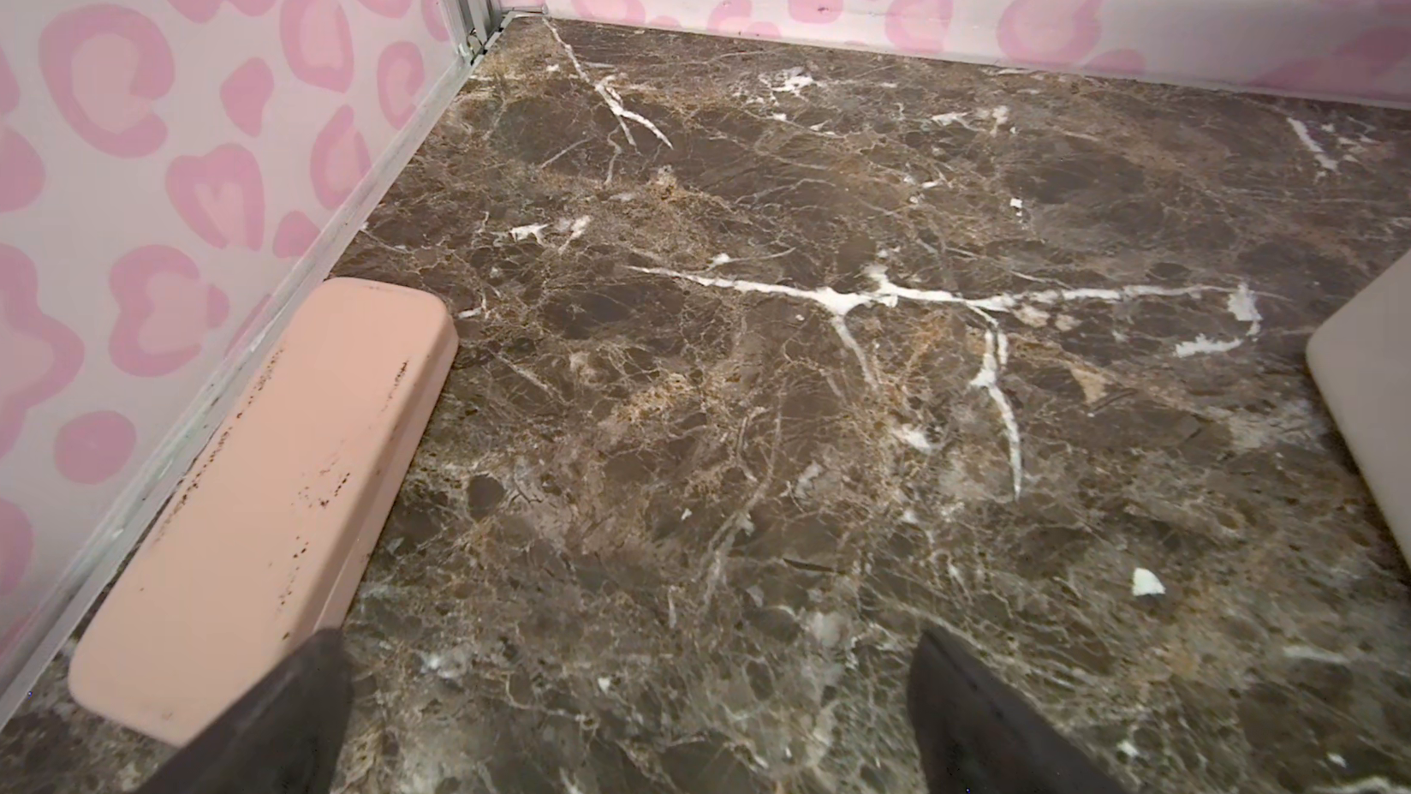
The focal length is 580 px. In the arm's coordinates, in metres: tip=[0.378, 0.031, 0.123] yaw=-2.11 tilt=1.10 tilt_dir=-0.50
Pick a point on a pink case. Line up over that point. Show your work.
Pink case: pixel (241, 575)
Spot straight below the gripper: (640, 726)
Gap right in the image ≈ -0.131 m
Gap up in the image ≈ 0.040 m
Image right, in the arm's axes = (cos(yaw), sin(yaw)) = (cos(-2.11), sin(-2.11)) = (-0.513, -0.858)
Image up, in the arm's axes = (-sin(yaw), cos(yaw)) = (0.858, -0.513)
Move = gap right × image right + gap up × image up = -0.131 × (-0.513, -0.858) + 0.040 × (0.858, -0.513) = (0.102, 0.092) m
New position = tip + move = (0.378, 0.031) + (0.102, 0.092) = (0.480, 0.123) m
Distance to move = √(0.102² + 0.092²) = 0.137 m
Lined up to begin with (within 0.02 m)? 0.137 ≥ 0.02, so no
